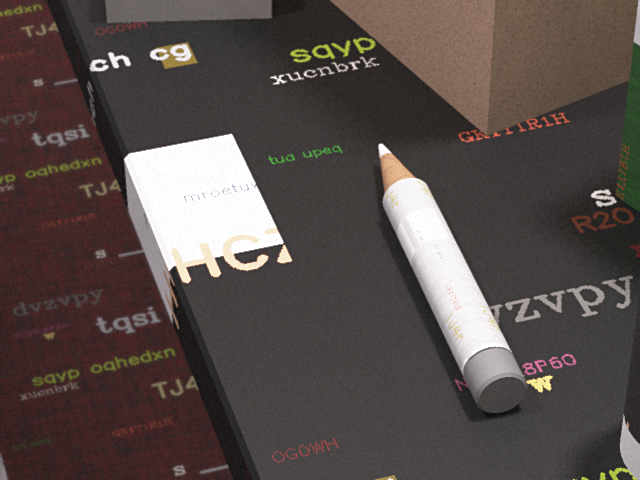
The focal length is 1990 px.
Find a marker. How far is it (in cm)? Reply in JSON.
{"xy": [451, 290], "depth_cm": 67.8}
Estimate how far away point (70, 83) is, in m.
1.98
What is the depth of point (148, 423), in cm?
161.3
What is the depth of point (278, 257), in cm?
71.8
